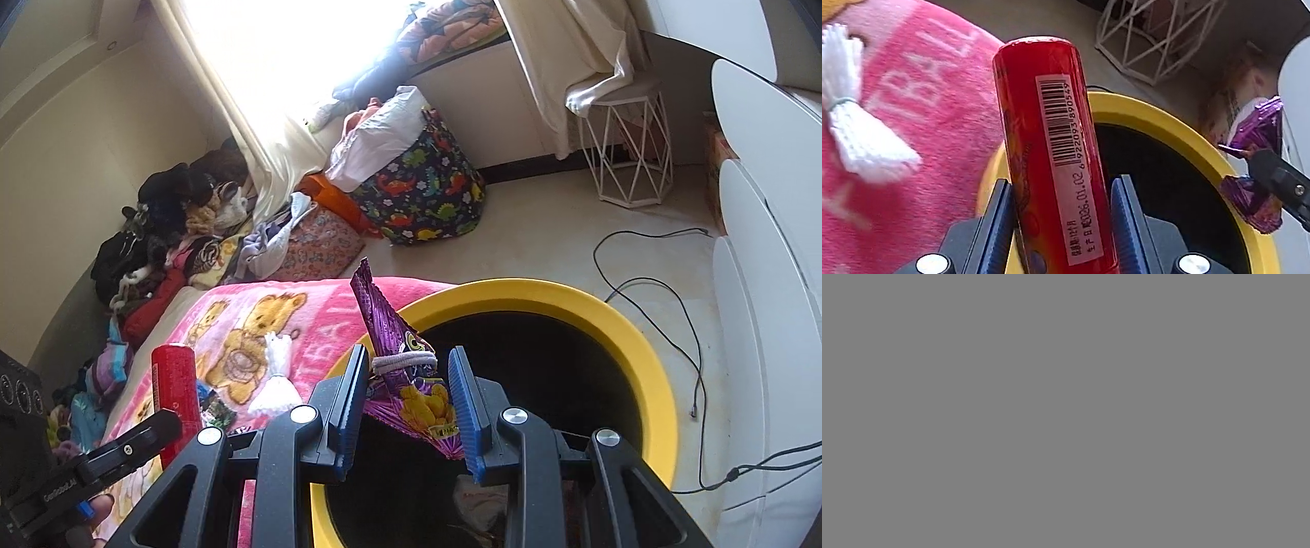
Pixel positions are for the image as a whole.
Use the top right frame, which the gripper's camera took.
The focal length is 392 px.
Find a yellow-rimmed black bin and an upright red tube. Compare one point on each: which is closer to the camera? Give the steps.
Yellow-rimmed black bin: at (1169, 203), depth ≈ 38.4 cm
Upright red tube: at (1056, 179), depth ≈ 10.8 cm
Depths: 10.8 < 38.4
Closer to the camera: upright red tube
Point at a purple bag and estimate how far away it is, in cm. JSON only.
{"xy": [1256, 130], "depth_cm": 21.2}
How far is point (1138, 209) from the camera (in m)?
0.098
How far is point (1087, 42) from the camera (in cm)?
139.1
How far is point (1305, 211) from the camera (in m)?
0.162
